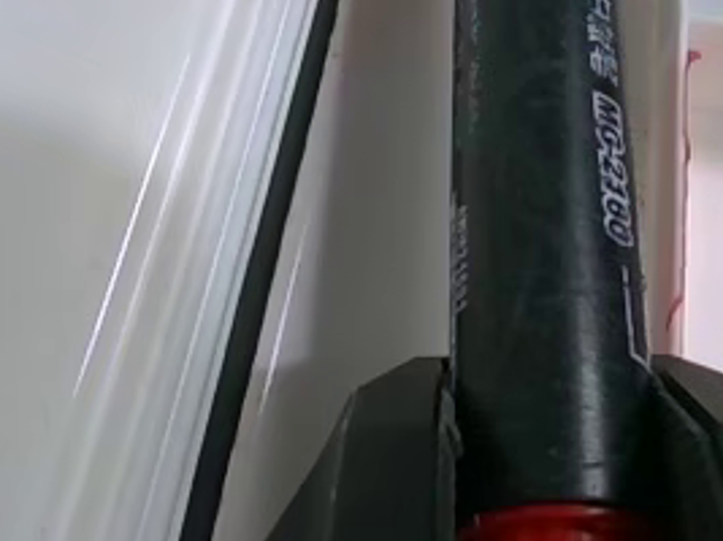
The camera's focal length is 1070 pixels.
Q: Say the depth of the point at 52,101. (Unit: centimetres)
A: 11.4 centimetres
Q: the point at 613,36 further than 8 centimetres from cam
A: yep
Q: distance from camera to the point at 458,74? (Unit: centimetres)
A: 12.2 centimetres
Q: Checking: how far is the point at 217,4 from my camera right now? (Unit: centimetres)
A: 13.8 centimetres
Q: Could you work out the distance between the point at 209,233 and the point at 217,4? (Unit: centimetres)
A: 3.3 centimetres
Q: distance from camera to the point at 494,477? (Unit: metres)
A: 0.090 metres
